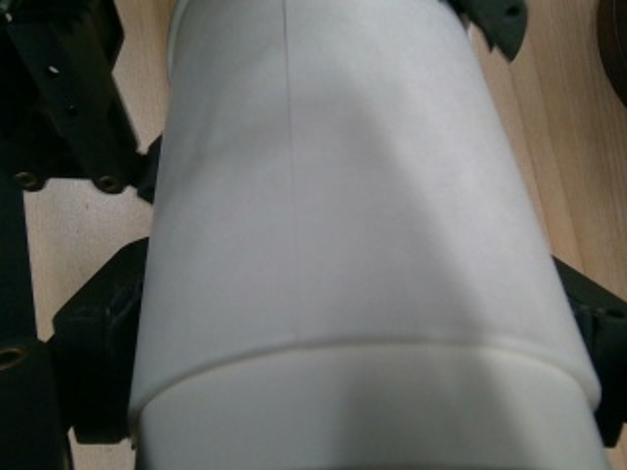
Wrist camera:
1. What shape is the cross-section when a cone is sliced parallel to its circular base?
A circle
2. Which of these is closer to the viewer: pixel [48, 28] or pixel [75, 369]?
pixel [75, 369]
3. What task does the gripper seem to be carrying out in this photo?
Gripping a white paper cup
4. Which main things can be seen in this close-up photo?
White cup, black gripper parts, wood-grain surface
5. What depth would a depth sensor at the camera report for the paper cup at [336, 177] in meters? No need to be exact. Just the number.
0.05
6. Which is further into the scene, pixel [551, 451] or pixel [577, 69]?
pixel [577, 69]
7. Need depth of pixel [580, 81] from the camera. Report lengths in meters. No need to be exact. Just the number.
0.18
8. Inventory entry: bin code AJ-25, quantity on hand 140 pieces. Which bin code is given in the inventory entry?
AJ-25
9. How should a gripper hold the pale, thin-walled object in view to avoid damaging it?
Gently, without squeezing hard
